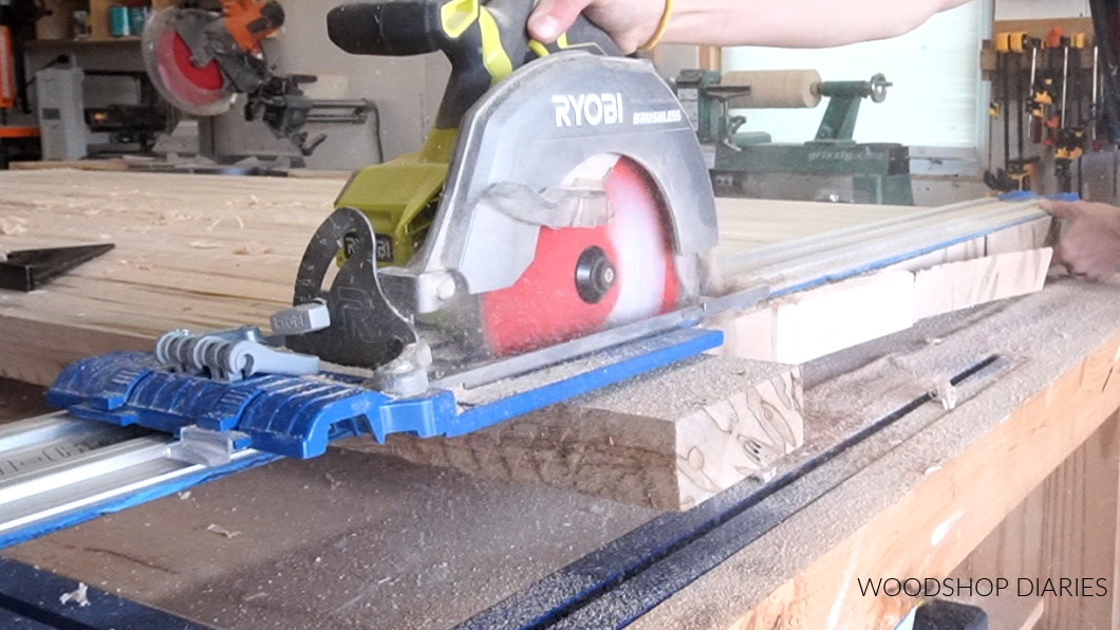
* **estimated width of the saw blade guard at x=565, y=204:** 20.3 centimeters.
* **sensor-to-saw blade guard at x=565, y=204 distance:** 101.7 centimeters.
